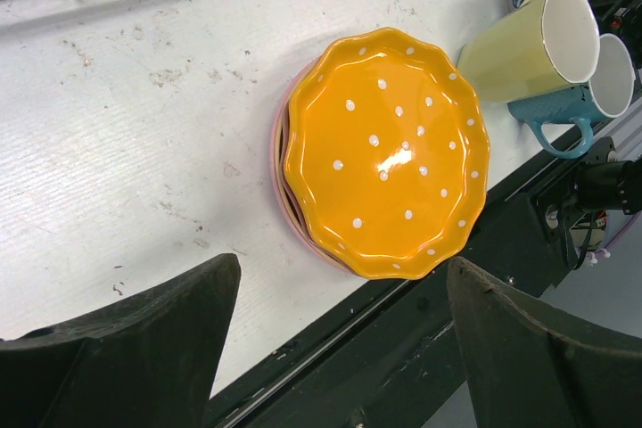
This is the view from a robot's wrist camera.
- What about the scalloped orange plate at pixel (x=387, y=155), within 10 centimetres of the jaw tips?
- No.
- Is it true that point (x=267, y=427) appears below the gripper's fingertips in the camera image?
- Yes.
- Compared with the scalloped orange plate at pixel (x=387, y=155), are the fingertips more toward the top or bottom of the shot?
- Bottom.
